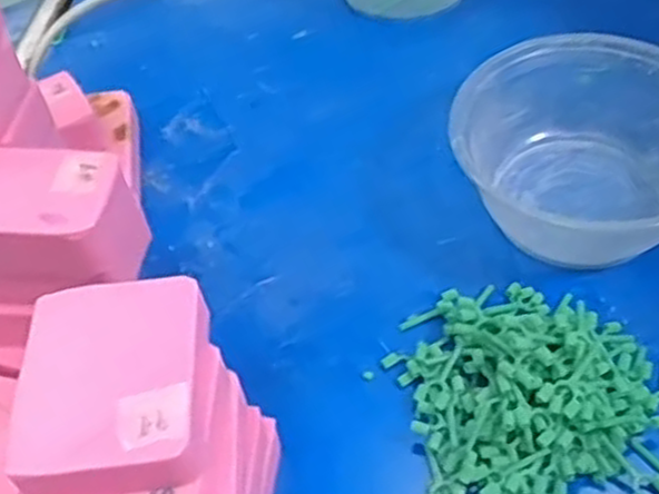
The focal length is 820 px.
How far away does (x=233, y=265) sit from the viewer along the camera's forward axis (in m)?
0.441

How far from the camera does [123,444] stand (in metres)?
0.254

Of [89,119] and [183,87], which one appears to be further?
[183,87]

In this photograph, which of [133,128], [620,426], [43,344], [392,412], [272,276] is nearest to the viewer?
[43,344]

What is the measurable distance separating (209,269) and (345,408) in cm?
11.2

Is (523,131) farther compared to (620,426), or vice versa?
(523,131)

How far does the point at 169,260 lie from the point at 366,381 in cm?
13.1

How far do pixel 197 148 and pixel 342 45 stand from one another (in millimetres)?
130

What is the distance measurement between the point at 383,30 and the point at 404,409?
0.291 meters

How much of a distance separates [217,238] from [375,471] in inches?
6.43

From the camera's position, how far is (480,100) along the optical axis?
0.435 meters

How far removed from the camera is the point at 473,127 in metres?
0.428

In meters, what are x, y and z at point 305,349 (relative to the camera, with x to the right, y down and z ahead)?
(-0.012, 0.050, 0.402)

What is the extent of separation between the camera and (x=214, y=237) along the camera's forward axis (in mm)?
455

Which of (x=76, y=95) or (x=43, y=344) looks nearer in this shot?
(x=43, y=344)

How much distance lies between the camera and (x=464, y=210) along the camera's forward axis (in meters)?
0.436

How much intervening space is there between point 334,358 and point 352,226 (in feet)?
0.284

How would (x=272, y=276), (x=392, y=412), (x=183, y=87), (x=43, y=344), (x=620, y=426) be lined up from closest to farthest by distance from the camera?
(x=43, y=344) → (x=620, y=426) → (x=392, y=412) → (x=272, y=276) → (x=183, y=87)

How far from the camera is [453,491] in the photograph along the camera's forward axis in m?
0.338

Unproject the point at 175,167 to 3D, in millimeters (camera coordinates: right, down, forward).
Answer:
(-91, -47, 489)

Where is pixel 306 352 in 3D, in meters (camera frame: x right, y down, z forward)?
(-0.011, 0.051, 0.401)

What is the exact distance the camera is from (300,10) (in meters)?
0.575

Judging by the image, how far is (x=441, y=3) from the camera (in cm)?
55.0
